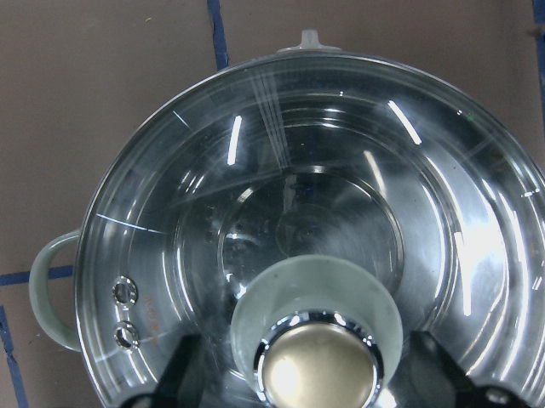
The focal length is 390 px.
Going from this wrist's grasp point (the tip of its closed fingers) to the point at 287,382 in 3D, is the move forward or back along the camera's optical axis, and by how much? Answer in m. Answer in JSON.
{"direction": "back", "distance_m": 0.027}

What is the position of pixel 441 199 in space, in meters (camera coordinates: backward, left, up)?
(-0.225, -0.094, 0.001)

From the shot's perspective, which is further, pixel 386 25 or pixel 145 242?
pixel 386 25

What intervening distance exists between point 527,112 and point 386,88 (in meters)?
0.177

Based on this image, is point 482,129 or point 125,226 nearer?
point 482,129

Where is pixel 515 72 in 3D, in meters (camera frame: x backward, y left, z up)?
(-0.295, -0.179, 0.097)

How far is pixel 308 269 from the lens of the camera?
0.495ft

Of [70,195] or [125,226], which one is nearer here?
[125,226]

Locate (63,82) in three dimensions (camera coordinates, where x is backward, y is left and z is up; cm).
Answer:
(-32.2, 17.6, 9.8)

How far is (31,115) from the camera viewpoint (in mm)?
327

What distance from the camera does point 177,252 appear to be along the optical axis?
248mm

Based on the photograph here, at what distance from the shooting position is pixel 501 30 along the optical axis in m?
0.292

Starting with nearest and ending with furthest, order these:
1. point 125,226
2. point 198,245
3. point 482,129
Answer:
point 482,129 < point 125,226 < point 198,245

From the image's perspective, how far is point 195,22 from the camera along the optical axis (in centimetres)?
30.8

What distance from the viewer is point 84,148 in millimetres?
327

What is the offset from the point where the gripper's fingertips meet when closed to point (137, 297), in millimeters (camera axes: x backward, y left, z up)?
(-54, 87, 8)

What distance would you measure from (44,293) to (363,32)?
0.912ft

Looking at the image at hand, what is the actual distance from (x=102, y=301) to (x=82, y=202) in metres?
0.161

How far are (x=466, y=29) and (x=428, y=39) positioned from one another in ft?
0.092

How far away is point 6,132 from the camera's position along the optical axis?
33.1 cm

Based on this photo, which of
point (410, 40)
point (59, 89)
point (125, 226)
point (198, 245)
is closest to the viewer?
point (125, 226)

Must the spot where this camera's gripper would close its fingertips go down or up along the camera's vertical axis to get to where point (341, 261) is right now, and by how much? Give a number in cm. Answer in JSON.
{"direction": "up", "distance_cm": 3.7}

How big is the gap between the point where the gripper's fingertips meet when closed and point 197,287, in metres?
0.125

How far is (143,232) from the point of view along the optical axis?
216 millimetres

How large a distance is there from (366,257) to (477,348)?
0.087m

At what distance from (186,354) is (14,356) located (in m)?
0.323

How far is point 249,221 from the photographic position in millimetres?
275
